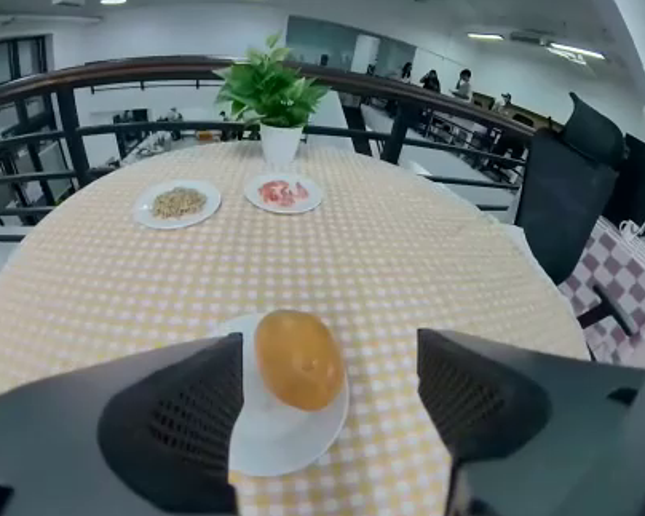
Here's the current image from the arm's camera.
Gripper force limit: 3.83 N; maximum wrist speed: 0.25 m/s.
> What's the additional depth of the spot at pixel [259, 39] compared with the spot at pixel [114, 229]? Use a full sentence.
Seen from the camera, the spot at pixel [259, 39] lies further off than the spot at pixel [114, 229] by about 385.7 cm.
> Give an estimate of the distance between the spot at pixel [411, 182] and the golden bun seen at [300, 360]. Use a full sentence.
The vector from the spot at pixel [411, 182] to the golden bun seen at [300, 360] has a length of 57.3 cm.
> farther from camera: the spot at pixel [189, 269] than the spot at pixel [324, 438]? Yes or no?
yes
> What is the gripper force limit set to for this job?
3.83 N
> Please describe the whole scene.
A table with a yellow and white checkered cloth holds three white plates of what looks like food and a leafy green plant in a white pot. Two dark gripper jaws come in from the bottom of the view. Behind the table are a dark railing, a black office chair on the right, and an indoor space with several people in the background.
> Which would the camera see as farther away: the spot at pixel [275, 67] or the golden bun seen at [300, 360]? Use a full sentence.
Looking at the spot at pixel [275, 67] and the golden bun seen at [300, 360], the one further back is the spot at pixel [275, 67].
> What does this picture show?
A gripper's two jaws reach over a checkered tablecloth toward a plate holding a golden-brown, bun-like item, with two more plates and a potted plant further back.
